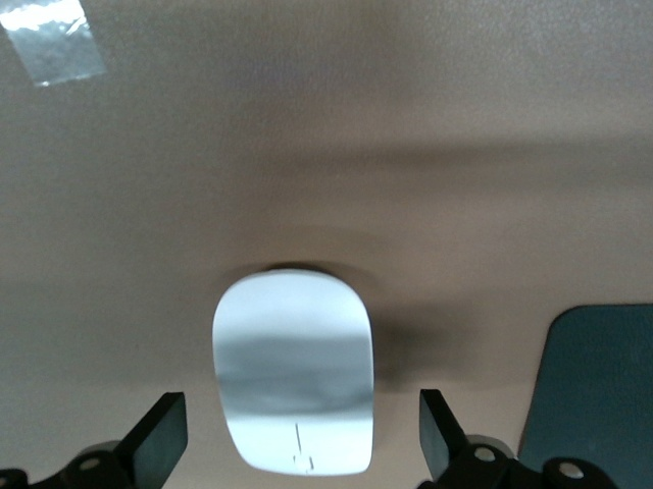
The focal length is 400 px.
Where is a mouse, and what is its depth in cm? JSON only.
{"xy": [293, 357], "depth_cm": 14.8}
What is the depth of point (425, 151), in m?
0.122
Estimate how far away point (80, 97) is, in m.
0.120
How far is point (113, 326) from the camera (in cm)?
16.3
